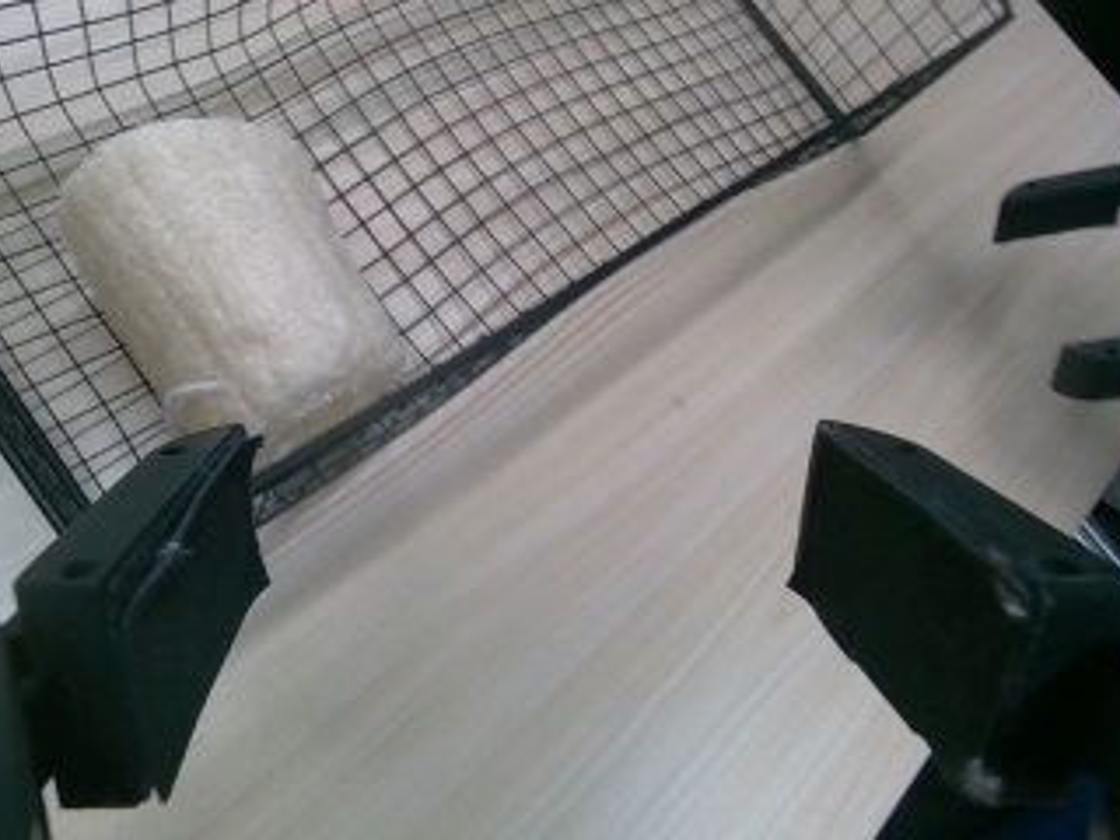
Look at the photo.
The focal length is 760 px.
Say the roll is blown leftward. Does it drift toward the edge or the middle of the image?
the edge
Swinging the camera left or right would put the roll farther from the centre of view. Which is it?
right
